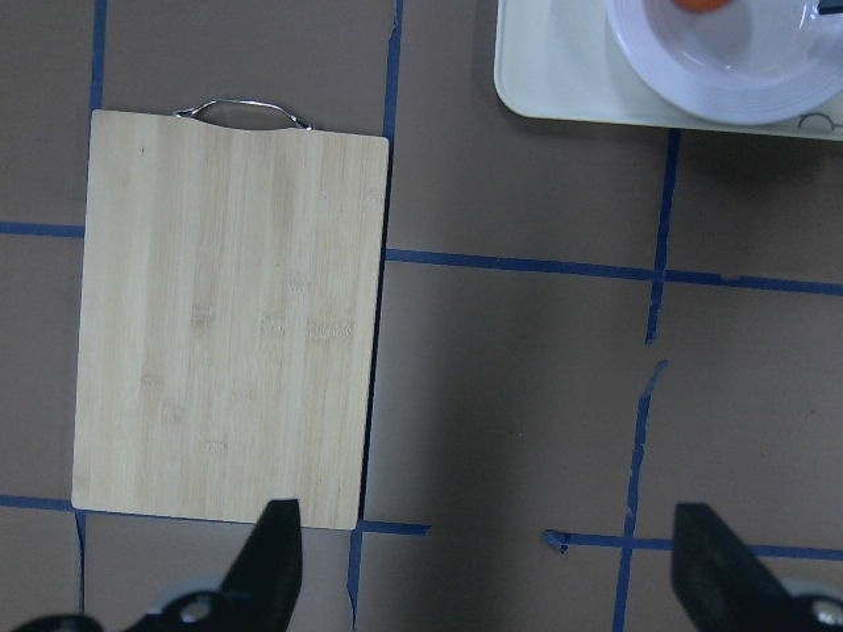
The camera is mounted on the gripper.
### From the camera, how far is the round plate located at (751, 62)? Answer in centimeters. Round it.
Somewhere near 51 cm.

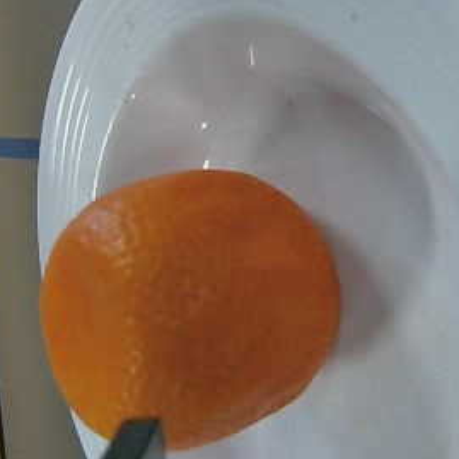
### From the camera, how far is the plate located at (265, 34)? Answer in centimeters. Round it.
Somewhere near 20 cm.

